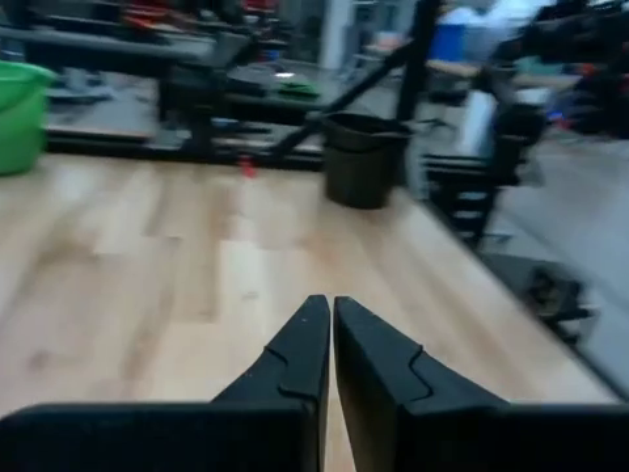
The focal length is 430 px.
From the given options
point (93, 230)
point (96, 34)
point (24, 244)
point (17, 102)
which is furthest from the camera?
point (96, 34)

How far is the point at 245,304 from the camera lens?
1.262ft

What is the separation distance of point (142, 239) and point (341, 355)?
421mm

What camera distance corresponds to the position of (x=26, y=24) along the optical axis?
0.948 m

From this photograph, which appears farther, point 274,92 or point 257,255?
point 274,92

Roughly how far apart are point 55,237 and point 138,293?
0.143 metres

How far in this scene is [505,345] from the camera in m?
0.384

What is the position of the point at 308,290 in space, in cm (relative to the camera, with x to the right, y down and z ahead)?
(-0.7, 5.4, 42.0)

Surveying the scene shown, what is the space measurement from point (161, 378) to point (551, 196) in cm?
390.2

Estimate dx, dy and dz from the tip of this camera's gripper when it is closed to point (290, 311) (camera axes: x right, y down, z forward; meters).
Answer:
(-0.027, 0.048, 0.276)

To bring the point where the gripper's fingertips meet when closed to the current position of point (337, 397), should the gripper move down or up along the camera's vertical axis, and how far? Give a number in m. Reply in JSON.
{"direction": "down", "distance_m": 0.096}

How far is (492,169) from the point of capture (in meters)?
0.897

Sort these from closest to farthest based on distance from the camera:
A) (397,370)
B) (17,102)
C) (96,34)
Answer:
(397,370)
(17,102)
(96,34)

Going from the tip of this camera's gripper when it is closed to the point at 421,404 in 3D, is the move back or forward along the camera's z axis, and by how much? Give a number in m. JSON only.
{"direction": "back", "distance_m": 0.052}

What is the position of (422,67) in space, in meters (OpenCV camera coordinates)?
(0.192, -0.301, 0.770)

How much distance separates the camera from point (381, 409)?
0.222ft

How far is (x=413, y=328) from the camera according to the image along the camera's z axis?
0.387 meters

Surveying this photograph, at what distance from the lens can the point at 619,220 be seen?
10.726 feet

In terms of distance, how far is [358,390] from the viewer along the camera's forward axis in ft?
0.267

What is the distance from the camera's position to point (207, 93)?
69.0cm

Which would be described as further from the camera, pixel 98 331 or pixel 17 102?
pixel 17 102

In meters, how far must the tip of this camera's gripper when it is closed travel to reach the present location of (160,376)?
0.233

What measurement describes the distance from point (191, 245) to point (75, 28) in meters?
0.949

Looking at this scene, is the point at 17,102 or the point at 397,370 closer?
the point at 397,370

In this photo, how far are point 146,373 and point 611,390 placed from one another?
0.366 m

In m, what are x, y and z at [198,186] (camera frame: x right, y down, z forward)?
(-0.172, -0.073, 0.620)

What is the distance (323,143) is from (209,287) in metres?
0.343
